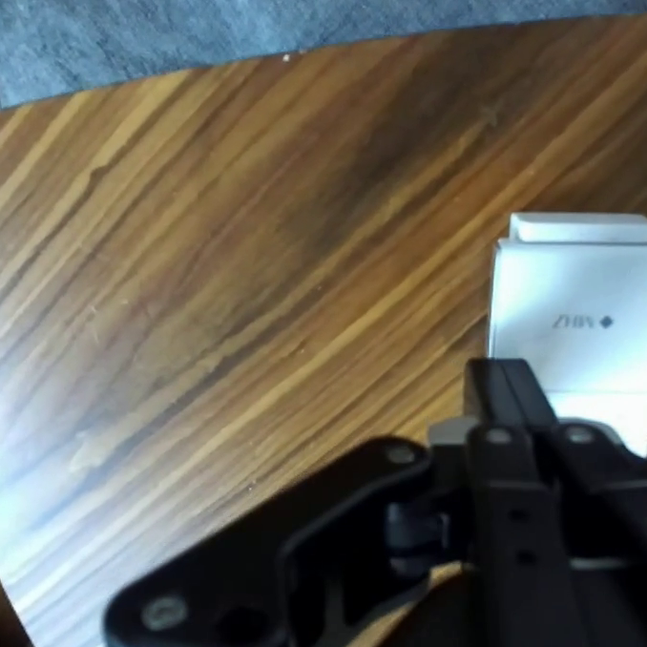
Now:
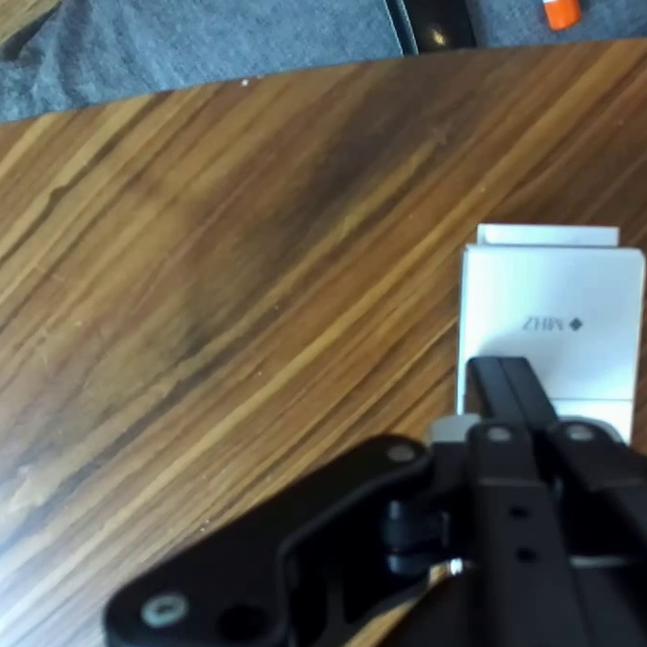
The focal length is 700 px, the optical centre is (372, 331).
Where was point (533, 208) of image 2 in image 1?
[583, 192]
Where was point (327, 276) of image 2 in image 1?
[370, 258]
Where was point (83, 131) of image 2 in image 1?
[120, 109]
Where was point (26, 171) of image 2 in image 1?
[64, 150]
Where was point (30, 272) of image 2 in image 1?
[74, 252]
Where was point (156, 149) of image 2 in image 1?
[196, 128]
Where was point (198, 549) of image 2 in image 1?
on the gripper
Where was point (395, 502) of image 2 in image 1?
on the gripper
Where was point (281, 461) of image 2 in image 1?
[324, 430]
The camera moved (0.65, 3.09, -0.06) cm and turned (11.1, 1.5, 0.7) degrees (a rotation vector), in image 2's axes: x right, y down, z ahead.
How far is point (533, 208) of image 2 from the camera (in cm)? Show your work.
In image 1: (583, 192)
Lens distortion: small
Corrected for the turn = (583, 192) rotated by (-11.1, -1.5, -0.7) degrees = (558, 328)
Disparity in y = 328 − 208 = 120 px
Pixels from centre = 328 − 331 = -3 px
Depth = (focal length × move down − pixels from centre × move ahead) / disparity = (700 × 3.09 − (-3) × (-0.06)) / 120 = (2163 − 0.18) / 120 = 2162.82 / 120 = 18.0 cm
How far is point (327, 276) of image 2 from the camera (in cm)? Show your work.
In image 1: (370, 258)
Lens distortion: small
Corrected for the turn = (370, 258) rotated by (-11.1, -1.5, -0.7) degrees = (352, 394)
Disparity in y = 394 − 276 = 118 px
Pixels from centre = 394 − 331 = 63 px
Depth = (focal length × move down − pixels from centre × move ahead) / disparity = (700 × 3.09 − 63 × (-0.06)) / 118 = (2163 − (-3.78)) / 118 = 2166.78 / 118 = 18.4 cm
